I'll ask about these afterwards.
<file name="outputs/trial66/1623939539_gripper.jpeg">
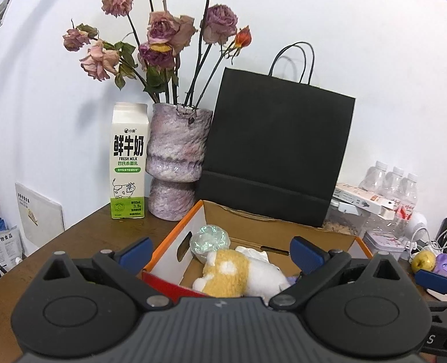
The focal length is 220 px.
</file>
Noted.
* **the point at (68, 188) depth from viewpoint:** 62.2 cm.
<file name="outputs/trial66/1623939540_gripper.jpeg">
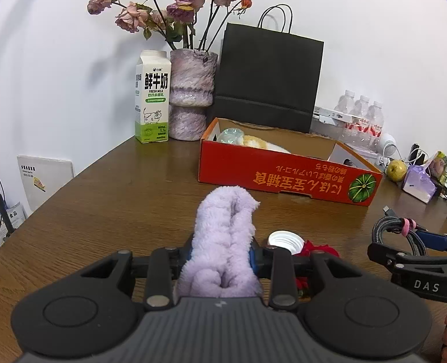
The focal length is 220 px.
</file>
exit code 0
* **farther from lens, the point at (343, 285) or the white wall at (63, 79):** The white wall at (63, 79).
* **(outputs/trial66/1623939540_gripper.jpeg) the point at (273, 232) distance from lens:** 22.3 cm.
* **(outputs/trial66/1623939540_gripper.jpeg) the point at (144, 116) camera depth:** 47.2 cm.
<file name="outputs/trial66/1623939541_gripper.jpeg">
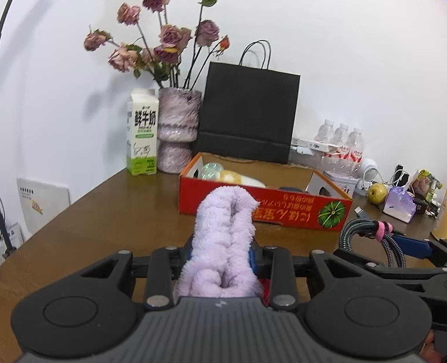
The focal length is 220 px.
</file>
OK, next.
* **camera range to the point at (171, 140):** 56.0 cm.
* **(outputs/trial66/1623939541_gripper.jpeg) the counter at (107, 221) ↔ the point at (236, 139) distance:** 38.4 cm.
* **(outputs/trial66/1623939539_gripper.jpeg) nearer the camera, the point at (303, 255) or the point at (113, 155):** The point at (303, 255).
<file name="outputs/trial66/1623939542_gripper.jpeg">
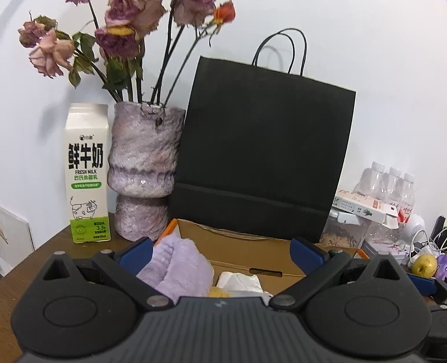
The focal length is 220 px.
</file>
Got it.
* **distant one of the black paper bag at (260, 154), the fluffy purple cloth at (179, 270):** The black paper bag.
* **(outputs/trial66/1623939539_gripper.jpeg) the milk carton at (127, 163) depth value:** 38.1 cm.
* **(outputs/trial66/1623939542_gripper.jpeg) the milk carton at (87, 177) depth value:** 28.8 cm.
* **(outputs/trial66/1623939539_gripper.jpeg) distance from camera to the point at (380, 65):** 37.5 cm.
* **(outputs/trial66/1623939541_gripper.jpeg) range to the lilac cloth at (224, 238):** 11.0 cm.
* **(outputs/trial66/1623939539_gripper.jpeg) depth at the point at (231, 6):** 40.5 cm.
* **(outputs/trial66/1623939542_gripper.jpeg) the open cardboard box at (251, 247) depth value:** 32.8 cm.
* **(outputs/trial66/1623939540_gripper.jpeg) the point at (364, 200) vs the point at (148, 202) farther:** The point at (364, 200).
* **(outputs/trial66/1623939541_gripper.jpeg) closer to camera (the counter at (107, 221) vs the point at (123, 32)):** The counter at (107, 221).
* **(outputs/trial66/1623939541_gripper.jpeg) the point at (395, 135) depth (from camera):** 65.4 cm.
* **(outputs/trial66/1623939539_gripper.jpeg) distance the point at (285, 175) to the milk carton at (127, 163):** 29.7 cm.
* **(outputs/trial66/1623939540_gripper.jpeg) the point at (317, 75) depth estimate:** 45.6 cm.
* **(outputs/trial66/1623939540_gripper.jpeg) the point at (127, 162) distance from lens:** 38.6 cm.
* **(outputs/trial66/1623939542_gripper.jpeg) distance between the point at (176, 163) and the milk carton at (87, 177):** 14.7 cm.
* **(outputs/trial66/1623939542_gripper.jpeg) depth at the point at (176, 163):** 34.2 cm.
